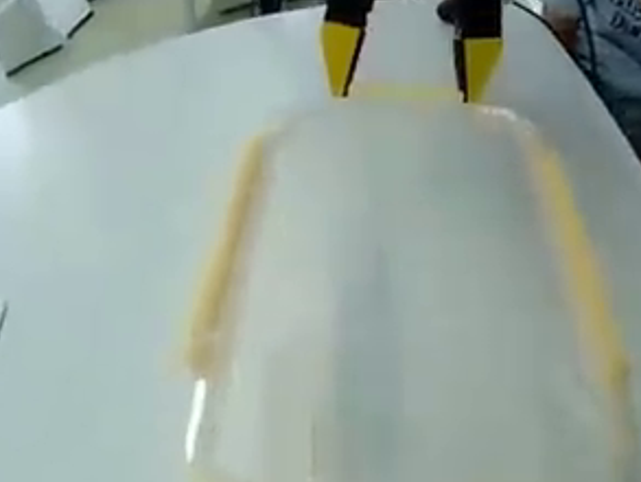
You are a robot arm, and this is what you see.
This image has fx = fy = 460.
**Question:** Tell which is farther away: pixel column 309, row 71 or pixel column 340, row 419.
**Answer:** As for pixel column 309, row 71 and pixel column 340, row 419, the farther away is pixel column 309, row 71.

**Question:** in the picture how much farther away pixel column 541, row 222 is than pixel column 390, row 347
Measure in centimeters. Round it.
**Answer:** Measured from the camera, pixel column 541, row 222 sits behind pixel column 390, row 347 by 3 centimeters.

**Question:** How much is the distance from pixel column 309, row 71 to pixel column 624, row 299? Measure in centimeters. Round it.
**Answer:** Between pixel column 309, row 71 and pixel column 624, row 299, the distance is 37 centimeters.

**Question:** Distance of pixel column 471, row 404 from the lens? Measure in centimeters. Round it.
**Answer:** The photo places pixel column 471, row 404 at a depth of 17 centimeters.

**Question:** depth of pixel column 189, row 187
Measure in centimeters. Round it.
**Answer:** Seen from the camera, pixel column 189, row 187 lies at a depth of 38 centimeters.

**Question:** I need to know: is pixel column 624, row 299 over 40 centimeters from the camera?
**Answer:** no

